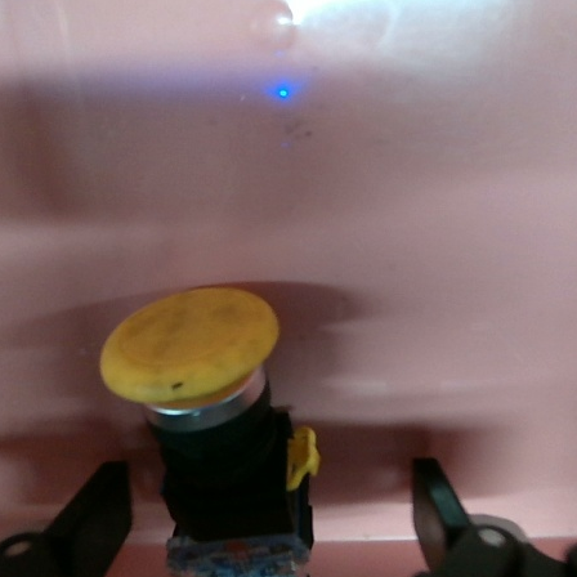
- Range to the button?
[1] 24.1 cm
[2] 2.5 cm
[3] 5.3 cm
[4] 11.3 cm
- [4] 11.3 cm
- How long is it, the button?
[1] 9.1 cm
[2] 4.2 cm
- [2] 4.2 cm
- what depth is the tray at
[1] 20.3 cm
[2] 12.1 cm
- [2] 12.1 cm
